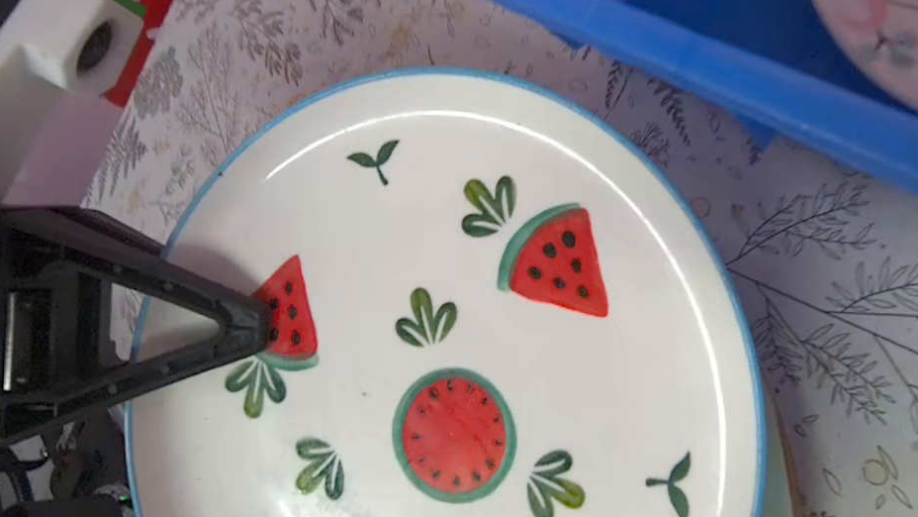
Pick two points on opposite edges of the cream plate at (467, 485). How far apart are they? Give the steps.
True size ≈ 18.5 cm
Edges: (205, 375), (759, 510)
Size in pixels = √((759 - 205)² + (510 - 375)²) = 570 px
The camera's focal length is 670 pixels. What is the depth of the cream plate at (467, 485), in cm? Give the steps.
Distance from the camera = focal length · true size / size in pixels = 670 · 18.5 / 570 = 21.7 cm
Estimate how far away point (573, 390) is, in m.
0.210
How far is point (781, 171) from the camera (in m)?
0.256
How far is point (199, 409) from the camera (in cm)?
23.4
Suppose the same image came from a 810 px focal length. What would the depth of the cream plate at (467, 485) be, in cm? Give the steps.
Distance from the camera = focal length · true size / size in pixels = 810 · 18.5 / 570 = 26.3 cm
